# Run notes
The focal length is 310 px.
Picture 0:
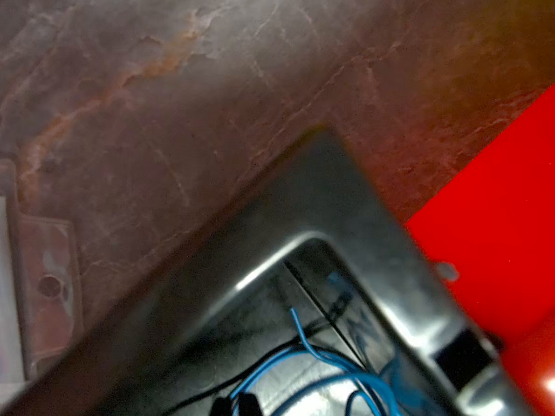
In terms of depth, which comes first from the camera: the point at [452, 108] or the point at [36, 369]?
The point at [36, 369] is nearer.

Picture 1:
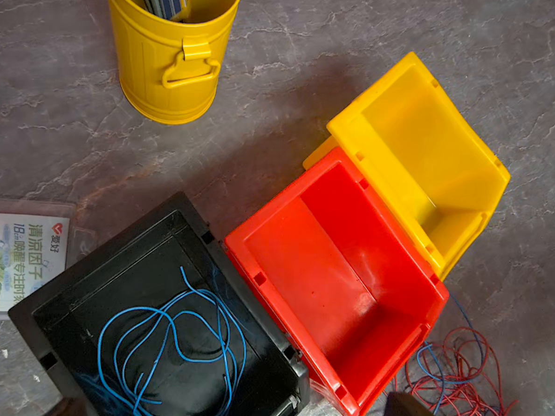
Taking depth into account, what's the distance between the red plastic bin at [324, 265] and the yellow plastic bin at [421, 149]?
approx 0.153 m

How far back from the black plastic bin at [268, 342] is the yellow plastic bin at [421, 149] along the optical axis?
It's 0.143 m farther away.

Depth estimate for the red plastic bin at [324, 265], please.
The depth is 0.313 m.

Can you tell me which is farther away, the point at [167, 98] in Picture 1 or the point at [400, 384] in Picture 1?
The point at [400, 384] in Picture 1, by depth.

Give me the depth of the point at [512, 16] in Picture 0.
That's 0.136 m.

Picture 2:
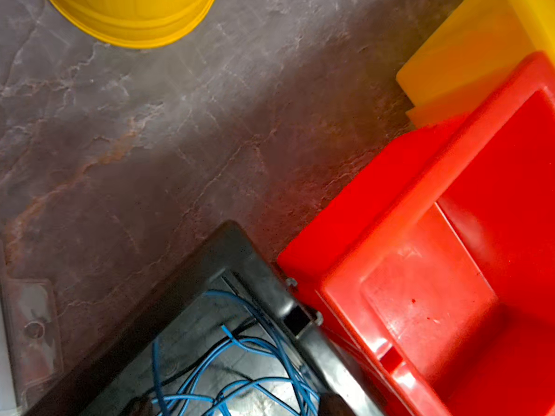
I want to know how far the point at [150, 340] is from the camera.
Close to 0.078 m.

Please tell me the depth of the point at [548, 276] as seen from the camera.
The point at [548, 276] sits about 0.184 m away.

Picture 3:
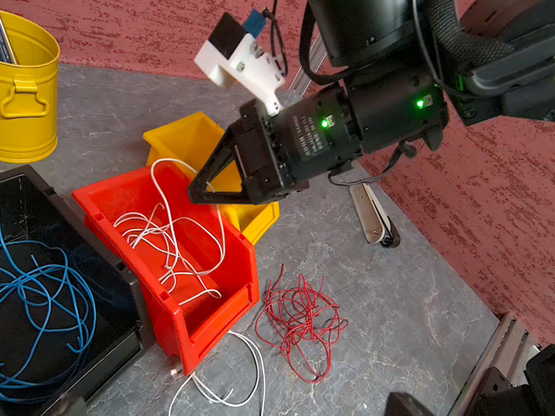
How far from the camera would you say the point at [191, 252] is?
Close to 0.375 m.

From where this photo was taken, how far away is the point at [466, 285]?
About 0.711 m from the camera.

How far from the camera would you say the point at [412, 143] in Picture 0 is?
The camera is 0.129 m from the point at [412, 143] in Picture 0.

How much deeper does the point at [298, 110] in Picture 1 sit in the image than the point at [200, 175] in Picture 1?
I'd say 0.058 m.

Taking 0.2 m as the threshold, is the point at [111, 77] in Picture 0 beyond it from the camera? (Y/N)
N

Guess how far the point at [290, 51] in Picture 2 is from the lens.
Approximately 0.183 m.

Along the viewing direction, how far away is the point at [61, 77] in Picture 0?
About 0.104 m.

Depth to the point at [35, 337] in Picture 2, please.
That's 0.129 m.

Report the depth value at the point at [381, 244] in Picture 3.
Its depth is about 0.638 m.

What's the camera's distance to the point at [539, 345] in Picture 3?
It's roughly 0.700 m from the lens.

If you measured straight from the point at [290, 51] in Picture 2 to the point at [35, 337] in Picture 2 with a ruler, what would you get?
About 0.189 m apart.

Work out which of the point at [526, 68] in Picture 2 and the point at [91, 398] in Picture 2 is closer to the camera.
The point at [91, 398] in Picture 2 is closest.

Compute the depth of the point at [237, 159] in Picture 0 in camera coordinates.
Roughly 0.116 m from the viewpoint.

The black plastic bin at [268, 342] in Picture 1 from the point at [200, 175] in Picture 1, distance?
Just about 0.156 m.

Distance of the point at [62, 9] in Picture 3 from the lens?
Its depth is about 0.468 m.

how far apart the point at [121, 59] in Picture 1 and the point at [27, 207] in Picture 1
About 0.135 m.

